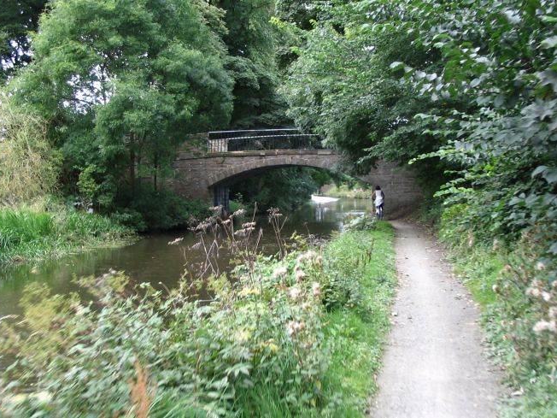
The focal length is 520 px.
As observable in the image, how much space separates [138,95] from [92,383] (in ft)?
53.6

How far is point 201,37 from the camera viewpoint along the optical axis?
2207 centimetres

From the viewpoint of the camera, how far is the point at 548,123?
3304mm

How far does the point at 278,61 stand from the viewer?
1080 inches

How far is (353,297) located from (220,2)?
85.6 feet

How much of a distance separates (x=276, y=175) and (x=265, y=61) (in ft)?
27.0

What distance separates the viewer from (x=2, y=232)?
1523cm

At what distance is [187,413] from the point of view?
2878 mm

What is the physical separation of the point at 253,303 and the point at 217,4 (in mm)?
26967

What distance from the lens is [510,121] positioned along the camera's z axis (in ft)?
12.3

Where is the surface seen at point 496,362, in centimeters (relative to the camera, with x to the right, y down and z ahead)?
(198, 139, 471)

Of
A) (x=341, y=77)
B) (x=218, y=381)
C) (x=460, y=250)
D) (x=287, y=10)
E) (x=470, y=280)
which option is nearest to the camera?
(x=218, y=381)

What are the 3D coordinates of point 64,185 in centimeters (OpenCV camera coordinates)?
(-864, -97, 2095)

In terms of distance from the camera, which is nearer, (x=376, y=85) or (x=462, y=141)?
(x=462, y=141)

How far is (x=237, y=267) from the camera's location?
623cm

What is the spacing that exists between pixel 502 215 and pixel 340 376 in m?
4.12

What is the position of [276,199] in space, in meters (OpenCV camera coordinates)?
(-0.15, -0.64, 35.16)

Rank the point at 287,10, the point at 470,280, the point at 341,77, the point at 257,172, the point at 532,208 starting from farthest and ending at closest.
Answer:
the point at 257,172 → the point at 287,10 → the point at 341,77 → the point at 470,280 → the point at 532,208

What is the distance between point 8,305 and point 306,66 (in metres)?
10.2

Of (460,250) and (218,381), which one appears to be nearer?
(218,381)

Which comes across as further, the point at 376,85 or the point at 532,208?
the point at 376,85

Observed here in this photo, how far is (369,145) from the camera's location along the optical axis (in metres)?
17.2

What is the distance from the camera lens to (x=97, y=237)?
18645 millimetres
